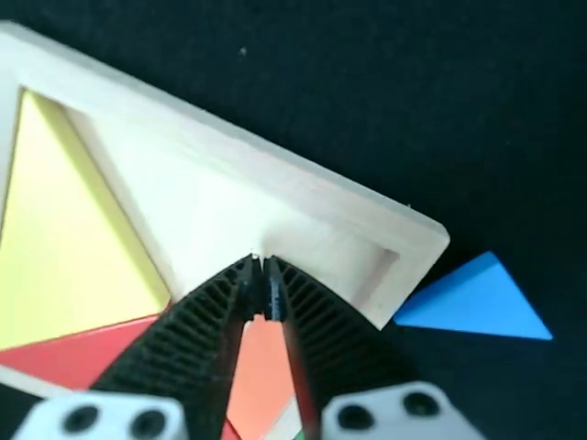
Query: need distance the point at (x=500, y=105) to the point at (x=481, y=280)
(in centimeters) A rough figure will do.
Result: 5
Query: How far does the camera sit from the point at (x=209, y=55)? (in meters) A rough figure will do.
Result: 0.10
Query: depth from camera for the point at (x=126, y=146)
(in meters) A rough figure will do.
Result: 0.11
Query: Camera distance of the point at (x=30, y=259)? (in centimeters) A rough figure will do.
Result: 12
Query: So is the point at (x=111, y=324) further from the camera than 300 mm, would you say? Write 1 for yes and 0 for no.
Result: 0
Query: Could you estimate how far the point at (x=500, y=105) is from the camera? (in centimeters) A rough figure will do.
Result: 10
